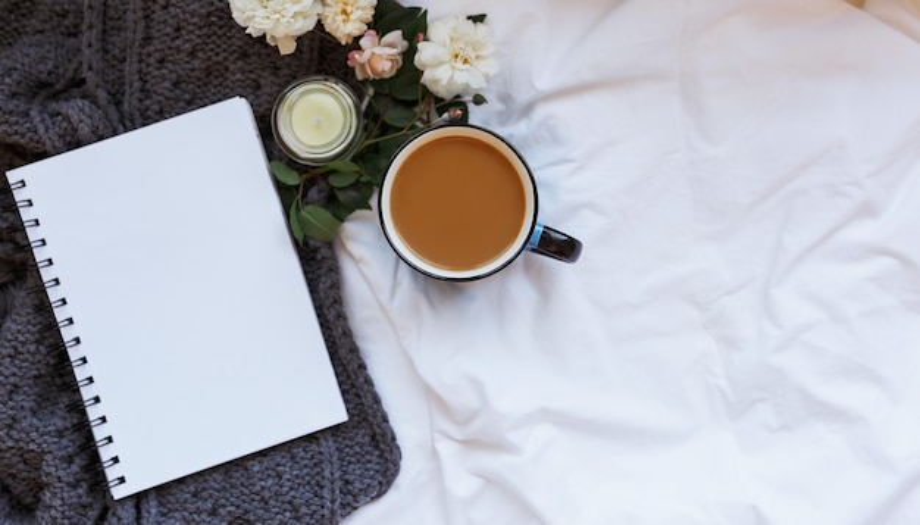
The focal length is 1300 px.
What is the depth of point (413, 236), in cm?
76.8
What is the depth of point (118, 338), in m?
0.799
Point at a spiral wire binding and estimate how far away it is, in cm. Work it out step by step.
Position in the image: (68, 344)
Endpoints: (15, 183), (112, 486)
Size in the image = √((112 − 15)² + (486 − 183)²) = 318 px
Actual size ≈ 19.5 cm
Distance = focal length × actual size ÷ size in the image = 1300 × 19.5 ÷ 318 = 79.7 cm
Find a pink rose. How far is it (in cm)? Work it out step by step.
Position in the image: (378, 55)
Endpoints: (354, 69), (404, 40)
Size in the image = √((404 − 354)² + (69 − 40)²) = 58 px
Actual size ≈ 3.4 cm
Distance = focal length × actual size ÷ size in the image = 1300 × 3.4 ÷ 58 = 76.2 cm
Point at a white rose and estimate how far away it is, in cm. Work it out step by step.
Position in the image: (456, 56)
Endpoints: (432, 91), (478, 24)
Size in the image = √((478 − 432)² + (91 − 24)²) = 81 px
Actual size ≈ 4.7 cm
Distance = focal length × actual size ÷ size in the image = 1300 × 4.7 ÷ 81 = 75.4 cm
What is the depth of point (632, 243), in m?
0.789
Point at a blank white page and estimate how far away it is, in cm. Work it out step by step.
Position in the image: (181, 296)
Endpoints: (131, 131), (234, 458)
Size in the image = √((234 − 131)² + (458 − 131)²) = 343 px
Actual size ≈ 21.0 cm
Distance = focal length × actual size ÷ size in the image = 1300 × 21.0 ÷ 343 = 79.6 cm
